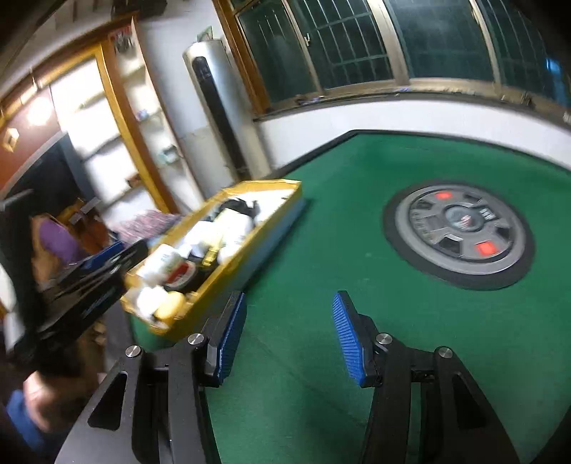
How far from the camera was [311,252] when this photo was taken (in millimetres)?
254

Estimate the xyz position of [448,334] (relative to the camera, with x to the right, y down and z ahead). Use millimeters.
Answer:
(124, 71, 123)

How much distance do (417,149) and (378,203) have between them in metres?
0.281

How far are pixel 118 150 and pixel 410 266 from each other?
85.21 inches

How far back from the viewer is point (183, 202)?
6.690 ft

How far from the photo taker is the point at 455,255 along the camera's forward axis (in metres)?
0.174

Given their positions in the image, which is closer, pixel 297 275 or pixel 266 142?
pixel 297 275

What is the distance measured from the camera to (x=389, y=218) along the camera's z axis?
256 mm

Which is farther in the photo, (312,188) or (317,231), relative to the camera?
(312,188)

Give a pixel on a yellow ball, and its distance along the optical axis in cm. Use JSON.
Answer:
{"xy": [172, 304], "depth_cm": 19.5}

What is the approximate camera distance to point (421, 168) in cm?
33.9

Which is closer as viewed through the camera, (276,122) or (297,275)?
(297,275)

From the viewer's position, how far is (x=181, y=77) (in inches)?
57.08

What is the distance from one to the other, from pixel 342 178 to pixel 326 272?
0.240 meters

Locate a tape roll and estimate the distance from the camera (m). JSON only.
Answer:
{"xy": [182, 276], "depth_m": 0.230}

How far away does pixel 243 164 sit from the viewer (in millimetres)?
1891

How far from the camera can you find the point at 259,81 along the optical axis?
5.646 ft

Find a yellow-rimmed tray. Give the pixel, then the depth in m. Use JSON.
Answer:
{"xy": [232, 266], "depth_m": 0.215}

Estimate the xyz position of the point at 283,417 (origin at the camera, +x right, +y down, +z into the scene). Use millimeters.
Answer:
(-2, 124, 118)

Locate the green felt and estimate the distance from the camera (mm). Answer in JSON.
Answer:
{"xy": [321, 221], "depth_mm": 298}

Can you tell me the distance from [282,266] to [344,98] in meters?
1.455
